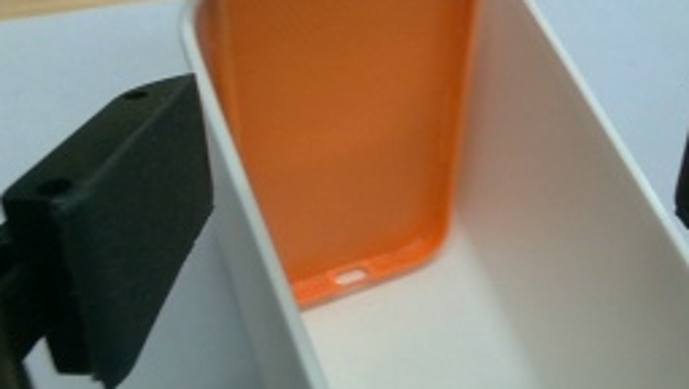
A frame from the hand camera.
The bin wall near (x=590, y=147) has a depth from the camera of 15.2 centimeters.
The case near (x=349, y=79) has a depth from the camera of 16.8 centimeters.
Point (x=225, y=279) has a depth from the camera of 20.8 centimeters.
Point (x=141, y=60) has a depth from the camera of 24.3 centimeters.
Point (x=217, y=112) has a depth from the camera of 12.4 centimeters.
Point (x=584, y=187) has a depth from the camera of 15.8 centimeters.
